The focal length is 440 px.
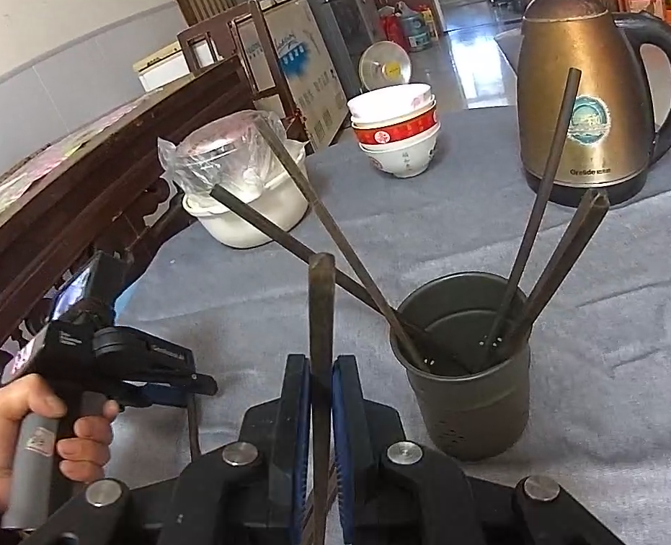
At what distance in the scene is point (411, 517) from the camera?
69 mm

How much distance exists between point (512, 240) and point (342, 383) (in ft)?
1.182

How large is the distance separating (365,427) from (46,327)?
0.236m

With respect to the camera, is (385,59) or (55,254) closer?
(55,254)

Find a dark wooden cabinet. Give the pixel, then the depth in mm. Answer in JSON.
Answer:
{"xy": [56, 202], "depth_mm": 526}

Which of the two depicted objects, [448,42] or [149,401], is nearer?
[149,401]

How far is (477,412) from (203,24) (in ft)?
5.631

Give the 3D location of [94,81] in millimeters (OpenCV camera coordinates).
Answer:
(-1065, -835, 1620)

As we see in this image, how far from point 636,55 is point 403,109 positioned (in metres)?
0.288

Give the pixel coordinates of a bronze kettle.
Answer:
(582,102)

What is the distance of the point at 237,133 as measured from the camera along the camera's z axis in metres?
0.507

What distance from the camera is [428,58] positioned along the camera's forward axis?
3.342 meters

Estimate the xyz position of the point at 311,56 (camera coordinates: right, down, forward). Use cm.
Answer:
(-12.4, -119.6, 225.9)

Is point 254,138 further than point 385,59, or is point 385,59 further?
point 385,59

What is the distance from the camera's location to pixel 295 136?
61.13 inches

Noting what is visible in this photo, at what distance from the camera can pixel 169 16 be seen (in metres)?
2.052

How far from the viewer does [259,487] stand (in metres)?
0.076

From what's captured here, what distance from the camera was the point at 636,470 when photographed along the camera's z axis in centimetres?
20.5

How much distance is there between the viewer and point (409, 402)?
0.320 metres

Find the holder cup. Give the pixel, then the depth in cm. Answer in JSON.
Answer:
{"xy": [467, 390], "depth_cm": 21.5}
